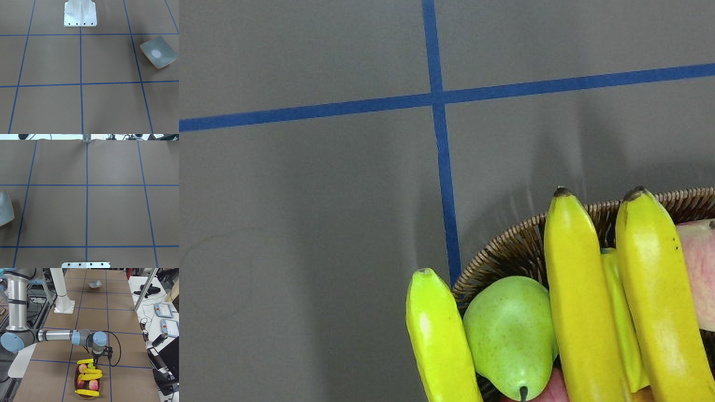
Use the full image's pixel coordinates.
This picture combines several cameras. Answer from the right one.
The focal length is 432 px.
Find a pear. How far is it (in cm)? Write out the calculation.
Location: (507, 335)
Edge pixels: (468, 347), (553, 333)
Size in the image = sqrt((553 - 468)**2 + (347 - 333)**2) = 86 px
True size ~ 5.8 cm
Distance = focal length * true size / size in the image = 432 * 5.8 / 86 = 29.1 cm
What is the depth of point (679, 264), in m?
0.251
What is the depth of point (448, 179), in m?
0.355
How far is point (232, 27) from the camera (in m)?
0.349
